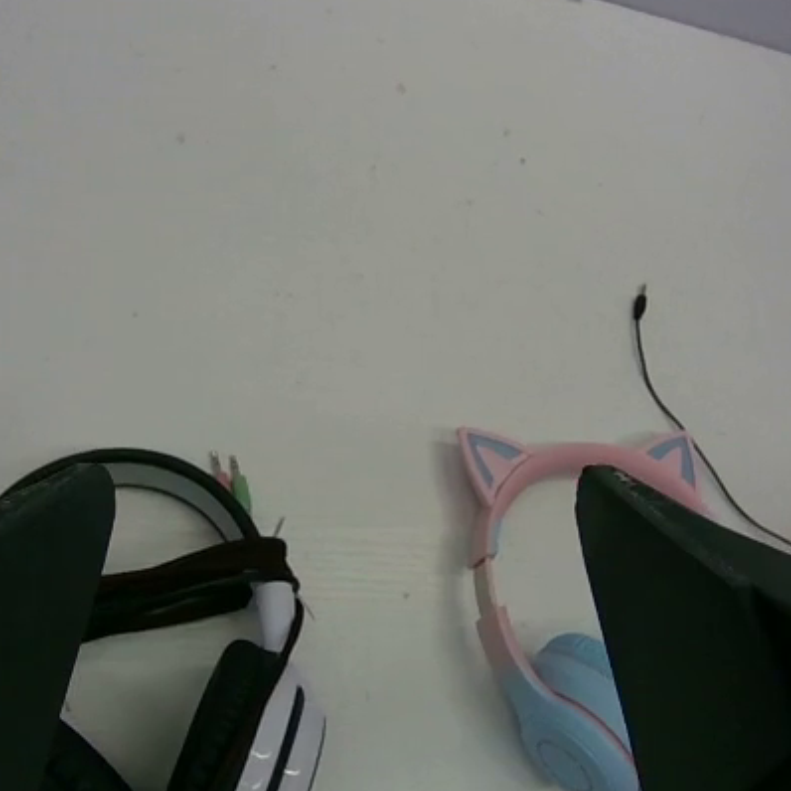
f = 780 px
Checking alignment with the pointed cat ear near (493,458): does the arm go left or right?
right

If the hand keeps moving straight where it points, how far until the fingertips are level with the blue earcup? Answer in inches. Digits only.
1.0

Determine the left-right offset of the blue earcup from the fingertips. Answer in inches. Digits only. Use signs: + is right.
+4.0

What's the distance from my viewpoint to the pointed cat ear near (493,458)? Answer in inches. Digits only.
18.1

